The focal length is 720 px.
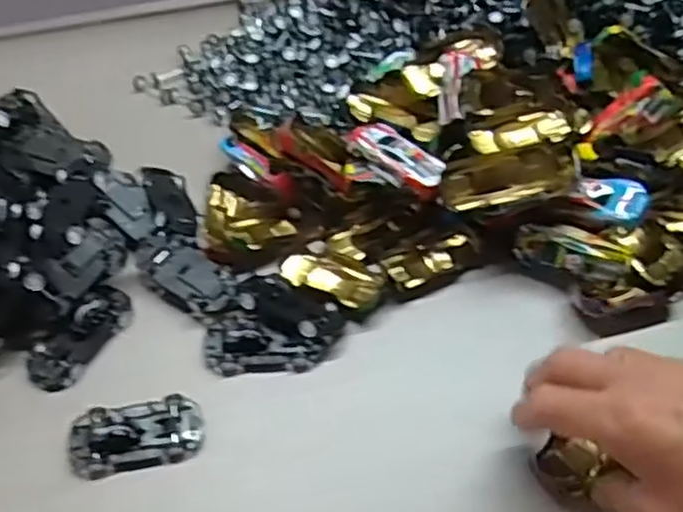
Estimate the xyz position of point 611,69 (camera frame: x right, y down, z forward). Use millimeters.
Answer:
(174, -120, 462)

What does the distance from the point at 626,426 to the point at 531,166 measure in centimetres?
16.4

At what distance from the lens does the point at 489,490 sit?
0.35 meters

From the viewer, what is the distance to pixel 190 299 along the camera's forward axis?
40.2 centimetres

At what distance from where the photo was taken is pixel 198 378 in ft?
1.27

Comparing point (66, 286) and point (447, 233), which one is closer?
point (66, 286)

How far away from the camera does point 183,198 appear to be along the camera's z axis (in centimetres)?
45.6

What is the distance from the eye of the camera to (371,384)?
0.38 m

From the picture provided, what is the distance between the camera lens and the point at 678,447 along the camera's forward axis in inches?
10.45

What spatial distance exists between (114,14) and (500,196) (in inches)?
15.32

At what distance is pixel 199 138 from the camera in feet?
1.66

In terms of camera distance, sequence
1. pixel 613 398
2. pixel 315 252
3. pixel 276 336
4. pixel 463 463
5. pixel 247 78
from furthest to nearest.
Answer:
pixel 247 78
pixel 315 252
pixel 276 336
pixel 463 463
pixel 613 398

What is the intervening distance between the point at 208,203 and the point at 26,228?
0.347 ft

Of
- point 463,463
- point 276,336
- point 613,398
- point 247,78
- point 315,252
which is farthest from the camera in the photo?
point 247,78

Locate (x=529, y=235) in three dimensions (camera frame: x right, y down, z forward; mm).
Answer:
(109, -12, 417)

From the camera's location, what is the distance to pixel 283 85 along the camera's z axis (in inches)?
20.57

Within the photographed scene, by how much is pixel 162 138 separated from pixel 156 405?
0.720ft

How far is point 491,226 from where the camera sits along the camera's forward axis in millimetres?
435

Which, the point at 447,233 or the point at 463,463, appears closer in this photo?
the point at 463,463

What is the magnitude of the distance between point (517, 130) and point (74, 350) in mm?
288

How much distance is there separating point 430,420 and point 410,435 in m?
0.01

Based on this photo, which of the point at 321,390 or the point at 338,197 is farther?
the point at 338,197

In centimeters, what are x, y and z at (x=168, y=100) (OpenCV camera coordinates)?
(-12.6, -11.3, 52.3)
